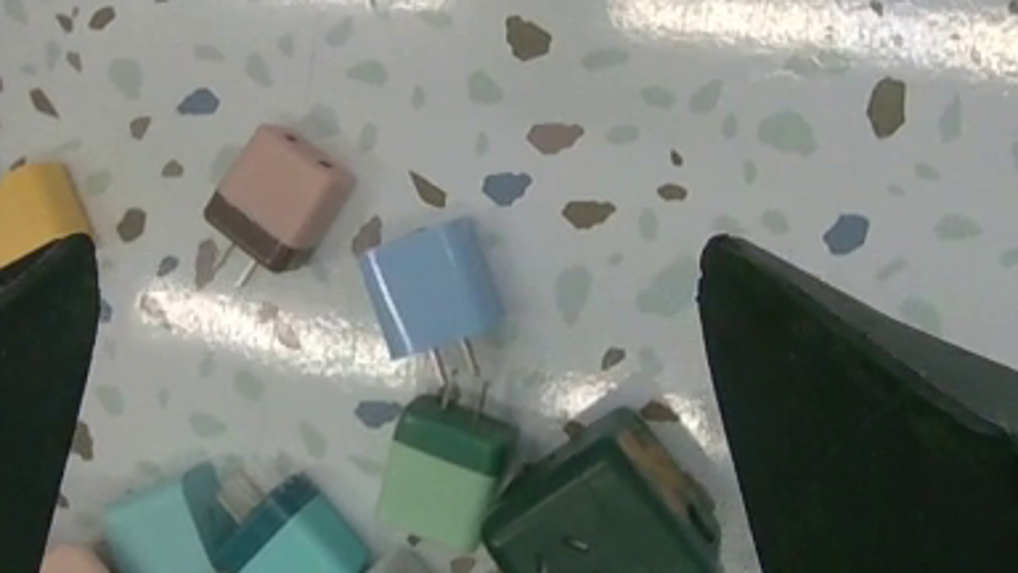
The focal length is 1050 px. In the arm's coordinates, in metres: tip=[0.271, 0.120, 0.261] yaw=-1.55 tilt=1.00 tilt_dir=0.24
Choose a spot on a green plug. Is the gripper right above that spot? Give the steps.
Green plug: pixel (446, 465)
Where the gripper would land: (620, 239)
Offset right in the image ~ -0.061 m
Offset up in the image ~ -0.081 m
Image right, in the arm's axes = (cos(yaw), sin(yaw)) = (cos(-1.55), sin(-1.55)) = (0.021, -1.000)
Image up, in the arm's axes = (-sin(yaw), cos(yaw)) = (1.000, 0.021)
Move = offset right * image right + offset up * image up = -0.061 * (0.021, -1.000) + (-0.081) * (1.000, 0.021) = (-0.082, 0.059) m
Target = tip + move = (0.271, 0.120) + (-0.082, 0.059) = (0.189, 0.179) m
Distance to move = sqrt((-0.082)**2 + 0.059**2) = 0.101 m
Lined up (within 0.02 m)? 0.101 >= 0.02, so no
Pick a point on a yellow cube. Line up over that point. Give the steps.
Yellow cube: pixel (33, 208)
Where the gripper would land: (620, 239)
Offset right in the image ~ -0.237 m
Offset up in the image ~ 0.013 m
Image right, in the arm's axes = (cos(yaw), sin(yaw)) = (cos(-1.55), sin(-1.55)) = (0.021, -1.000)
Image up, in the arm's axes = (-sin(yaw), cos(yaw)) = (1.000, 0.021)
Move = offset right * image right + offset up * image up = -0.237 * (0.021, -1.000) + 0.013 * (1.000, 0.021) = (0.008, 0.237) m
Target = tip + move = (0.271, 0.120) + (0.008, 0.237) = (0.279, 0.357) m
Distance to move = sqrt(0.008**2 + 0.237**2) = 0.237 m
Lined up before moving (within 0.02 m)? 0.237 >= 0.02, so no
